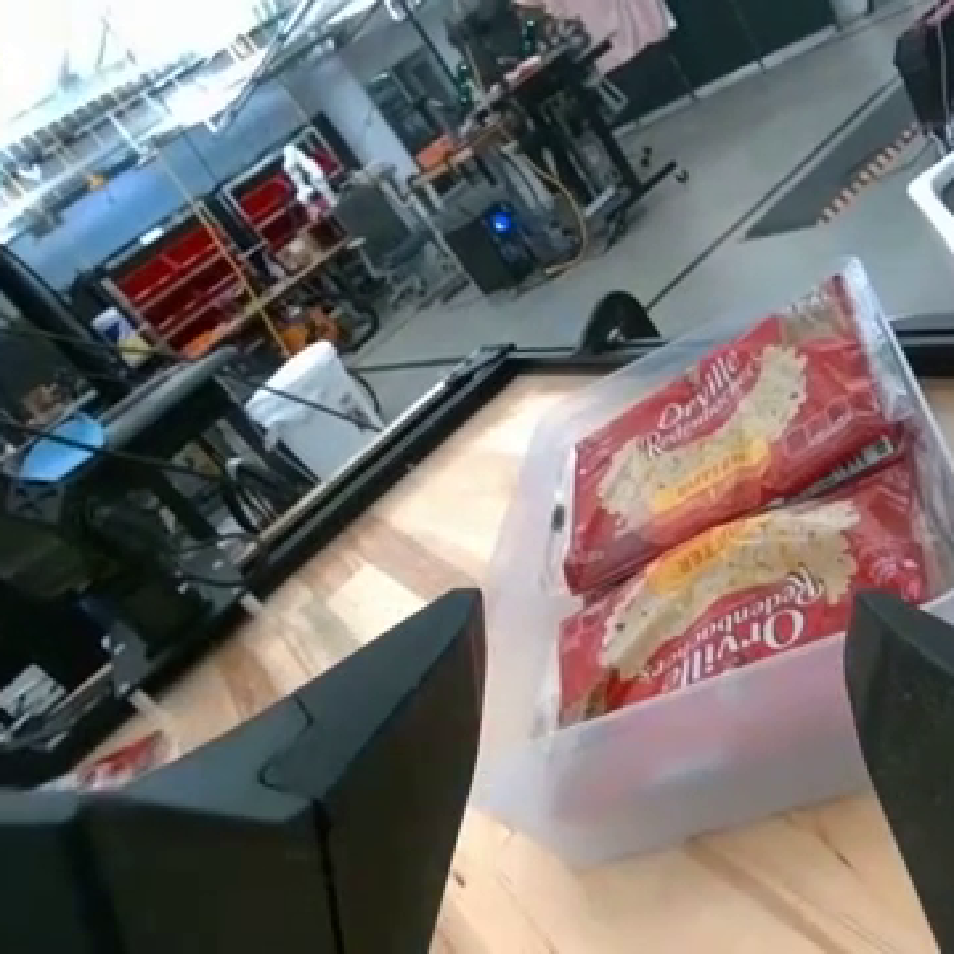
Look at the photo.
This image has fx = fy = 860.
Compared with the jaws, the red popcorn bag at (783, 401) is off to the right.
Depth-wise, along the approach, the red popcorn bag at (783, 401) lies in front of the fingers by 24.1 centimetres.
